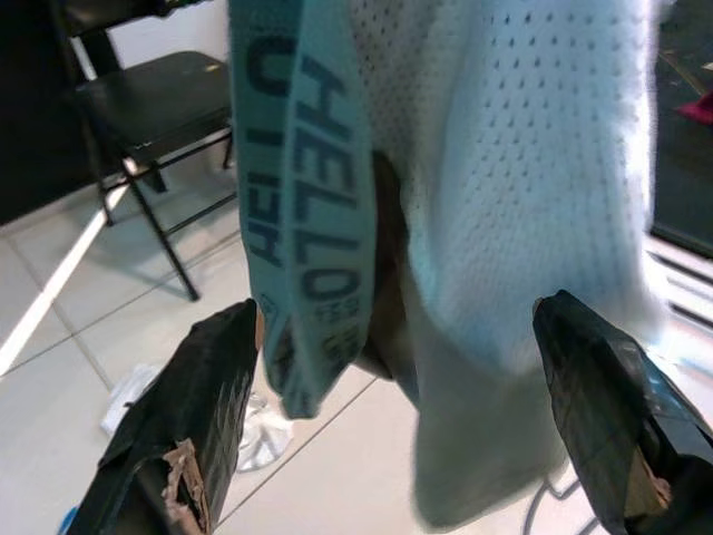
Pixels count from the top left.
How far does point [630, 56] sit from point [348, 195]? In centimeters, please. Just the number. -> 7.1
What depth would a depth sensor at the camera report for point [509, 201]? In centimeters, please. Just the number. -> 9.7
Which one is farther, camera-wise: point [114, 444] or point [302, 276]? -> point [302, 276]
